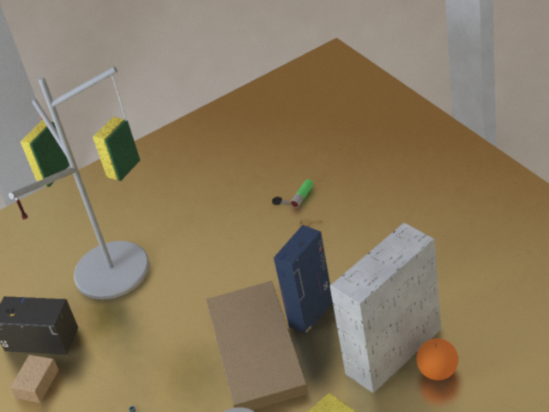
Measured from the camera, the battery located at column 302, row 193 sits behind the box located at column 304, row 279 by 0.3 metres.
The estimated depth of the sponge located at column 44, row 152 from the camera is 1.9 metres.
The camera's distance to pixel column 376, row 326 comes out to 1.7 metres.
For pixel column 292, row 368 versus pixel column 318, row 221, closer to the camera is pixel column 292, row 368.
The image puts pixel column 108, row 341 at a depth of 1.9 metres.
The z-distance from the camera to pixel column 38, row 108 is 1.9 metres.
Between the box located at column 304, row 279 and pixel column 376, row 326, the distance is 0.2 metres.
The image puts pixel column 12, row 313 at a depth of 1.9 metres.
